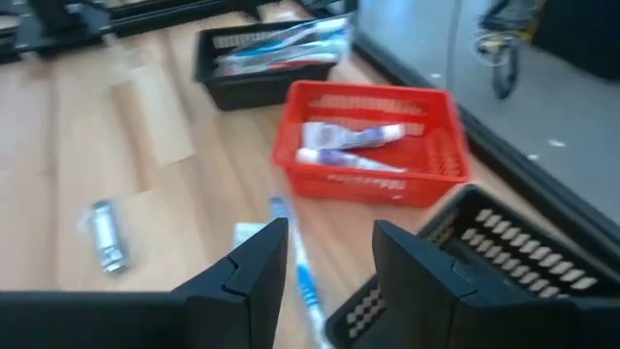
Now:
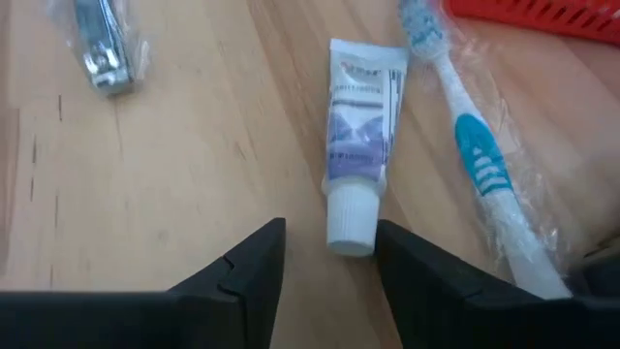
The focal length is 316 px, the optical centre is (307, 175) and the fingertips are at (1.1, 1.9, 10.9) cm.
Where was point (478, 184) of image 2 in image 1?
[306, 302]
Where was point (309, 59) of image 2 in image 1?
[224, 235]
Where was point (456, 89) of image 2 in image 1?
[297, 248]
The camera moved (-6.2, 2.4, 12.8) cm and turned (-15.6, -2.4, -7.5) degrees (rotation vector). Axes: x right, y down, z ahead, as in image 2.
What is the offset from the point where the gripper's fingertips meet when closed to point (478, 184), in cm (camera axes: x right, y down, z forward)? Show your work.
In image 1: (306, 302)
Lens distortion: small
Corrected for the turn = (306, 302) rotated by (15.6, 2.4, 7.5) degrees = (309, 210)
Disparity in x = 309 - 478 = -169 px
Pixels from centre = 309 - 307 = 2 px
Depth = (focal length · move right - pixels from centre · move ahead) / disparity = (316 · (-6.2) - 2 · 12.8) / (-169) = (-1959.2 - 25.6) / (-169) = -1984.8 / (-169) = 11.7 cm
Right of the camera = (x - centre x) · depth / focal length = (478 - 307) · 11.7 / 316 = 6.3 cm
Down from the camera = (y - centre y) · depth / focal length = (184 - 175) · 11.7 / 316 = 0.3 cm
Offset = (right, down, depth) - fingertips = (6.3, 0.3, 11.7) - (1.1, 1.9, 10.9) = (5.2, -1.6, 0.8) cm
If I closed now, would that point be between the fingertips? no
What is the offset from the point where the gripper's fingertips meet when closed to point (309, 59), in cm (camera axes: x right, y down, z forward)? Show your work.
In image 1: (224, 235)
Lens distortion: small
Corrected for the turn = (224, 235) rotated by (15.6, 2.4, 7.5) degrees = (237, 138)
Disparity in y = 138 - 59 = 79 px
Pixels from centre = 138 - 175 = -37 px
Depth = (focal length · move down - pixels from centre · move ahead) / disparity = (316 · 2.4 - (-37) · 12.8) / 79 = (758.4 - (-473.6)) / 79 = 1232 / 79 = 15.6 cm
Right of the camera = (x - centre x) · depth / focal length = (309 - 307) · 15.6 / 316 = 0.1 cm
Down from the camera = (y - centre y) · depth / focal length = (59 - 175) · 15.6 / 316 = -5.7 cm
Offset = (right, down, depth) - fingertips = (0.1, -5.7, 15.6) - (1.1, 1.9, 10.9) = (-1.0, -7.6, 4.7) cm
If I closed now, would that point be between the fingertips? no
